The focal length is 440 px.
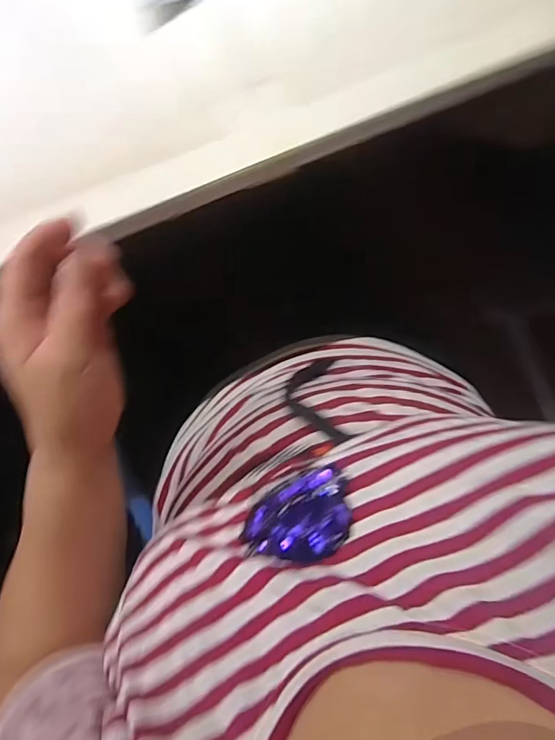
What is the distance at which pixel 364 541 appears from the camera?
0.242 meters

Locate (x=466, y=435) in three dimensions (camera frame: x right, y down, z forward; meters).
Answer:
(0.110, 0.038, 0.259)

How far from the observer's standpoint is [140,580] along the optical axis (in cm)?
27.6

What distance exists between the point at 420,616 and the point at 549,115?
628mm

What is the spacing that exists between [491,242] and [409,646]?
629mm

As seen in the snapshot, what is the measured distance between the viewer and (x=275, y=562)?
9.71 inches

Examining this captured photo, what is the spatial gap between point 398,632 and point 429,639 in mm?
13

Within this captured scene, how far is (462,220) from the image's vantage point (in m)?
0.690

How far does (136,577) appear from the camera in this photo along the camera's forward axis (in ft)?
0.920

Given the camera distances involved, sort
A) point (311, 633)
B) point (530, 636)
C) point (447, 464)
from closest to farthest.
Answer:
1. point (530, 636)
2. point (311, 633)
3. point (447, 464)

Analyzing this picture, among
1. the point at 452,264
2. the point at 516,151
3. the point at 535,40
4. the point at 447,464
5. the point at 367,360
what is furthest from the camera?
the point at 452,264

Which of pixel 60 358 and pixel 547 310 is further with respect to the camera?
pixel 547 310

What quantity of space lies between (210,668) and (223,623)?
2.0cm

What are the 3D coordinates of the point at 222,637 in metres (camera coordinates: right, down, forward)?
(-0.028, 0.138, 0.228)

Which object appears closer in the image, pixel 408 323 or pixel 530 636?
pixel 530 636

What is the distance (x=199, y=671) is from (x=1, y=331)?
0.202 metres

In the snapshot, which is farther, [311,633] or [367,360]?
[367,360]

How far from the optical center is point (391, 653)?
197mm

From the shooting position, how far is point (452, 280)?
72.4cm

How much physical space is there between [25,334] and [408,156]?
2.153 feet

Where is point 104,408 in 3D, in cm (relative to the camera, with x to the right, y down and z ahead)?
(-10.5, 2.4, 27.1)

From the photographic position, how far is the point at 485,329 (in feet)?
2.317

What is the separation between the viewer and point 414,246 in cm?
74.7
